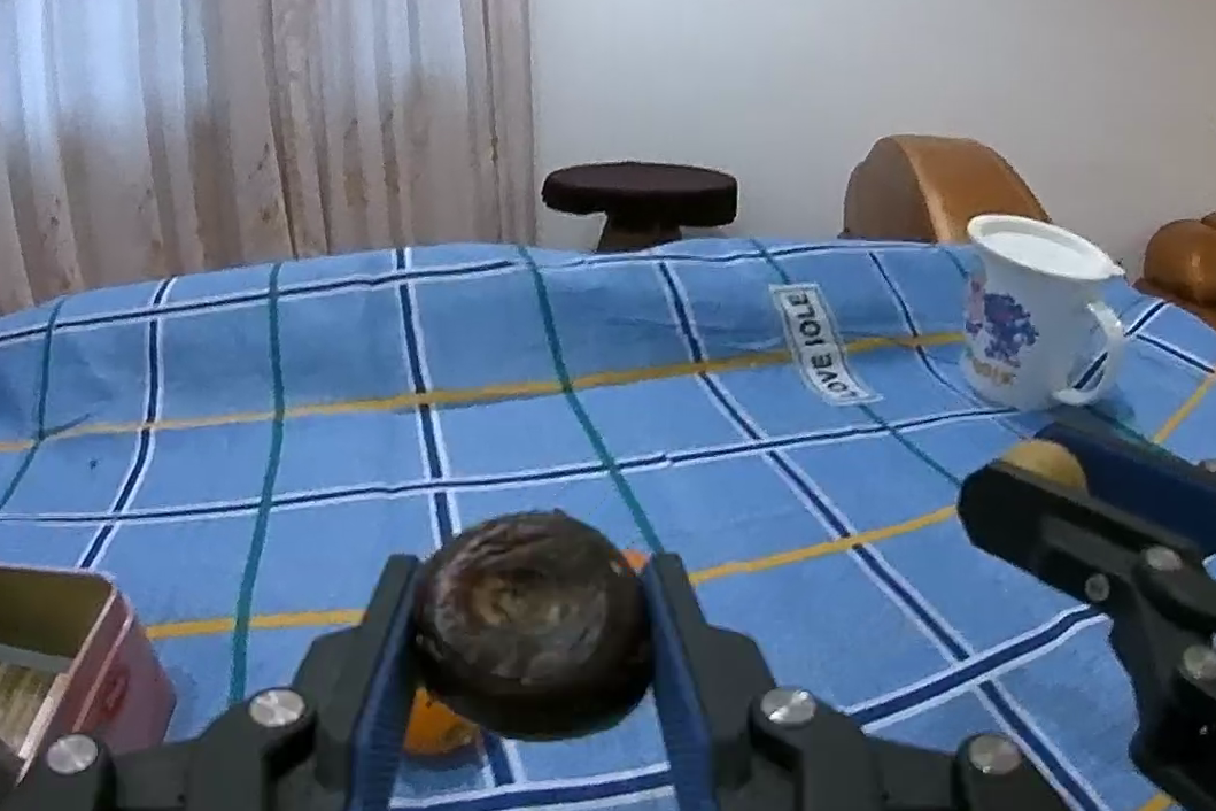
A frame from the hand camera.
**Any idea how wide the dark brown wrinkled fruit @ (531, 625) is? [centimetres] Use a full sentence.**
The estimated width of the dark brown wrinkled fruit @ (531, 625) is 3.5 centimetres.

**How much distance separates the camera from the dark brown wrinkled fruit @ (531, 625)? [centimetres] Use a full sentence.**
The estimated depth of the dark brown wrinkled fruit @ (531, 625) from the camera is 9.9 centimetres.

